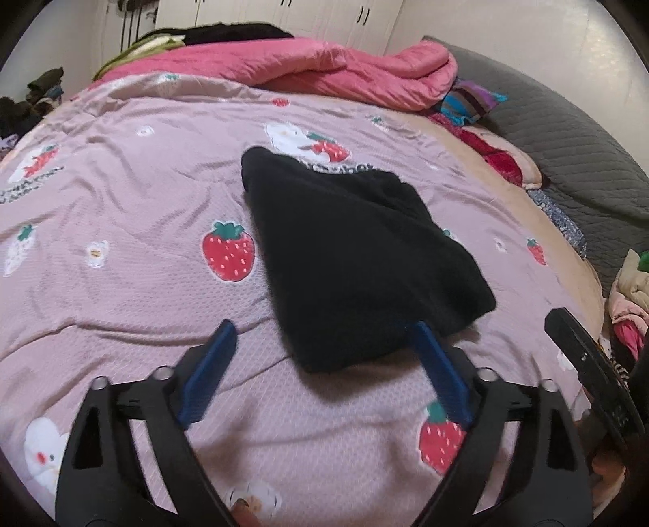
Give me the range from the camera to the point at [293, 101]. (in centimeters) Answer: Its depth is about 56.2 cm.
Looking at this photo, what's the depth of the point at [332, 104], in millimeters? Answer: About 640 mm from the camera.
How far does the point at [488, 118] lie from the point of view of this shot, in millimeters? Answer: It's about 1047 mm away.
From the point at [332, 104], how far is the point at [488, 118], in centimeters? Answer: I get 106.8 cm.
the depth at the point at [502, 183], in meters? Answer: 0.708 m or so.
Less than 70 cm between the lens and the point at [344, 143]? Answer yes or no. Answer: yes
